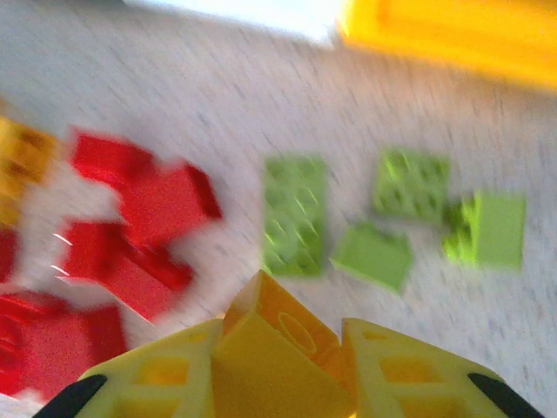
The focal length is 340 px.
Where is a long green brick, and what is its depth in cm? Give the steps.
Pixel: (294, 180)
Opposite edges: (293, 274), (296, 156)
Size in pixels = √((296 − 293)² + (274 − 156)²) = 118 px
True size ≈ 6.0 cm
Depth = focal length × true size ÷ size in pixels = 340 × 6.0 ÷ 118 = 17.3 cm
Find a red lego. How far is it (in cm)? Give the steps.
Pixel: (169, 204)
Opposite edges: (126, 221), (212, 188)
Size in pixels = √((212 − 126)² + (221 − 188)²) = 92 px
True size ≈ 4.6 cm
Depth = focal length × true size ÷ size in pixels = 340 × 4.6 ÷ 92 = 17.0 cm
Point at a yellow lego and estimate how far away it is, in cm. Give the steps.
Pixel: (277, 357)
Opposite edges: (217, 344), (339, 344)
Size in pixels = 339 − 217 = 122 px
True size ≈ 2.6 cm
Depth = focal length × true size ÷ size in pixels = 340 × 2.6 ÷ 122 = 7.2 cm
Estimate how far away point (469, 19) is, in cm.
14.0
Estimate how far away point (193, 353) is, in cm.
7.1
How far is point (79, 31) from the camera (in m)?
0.209
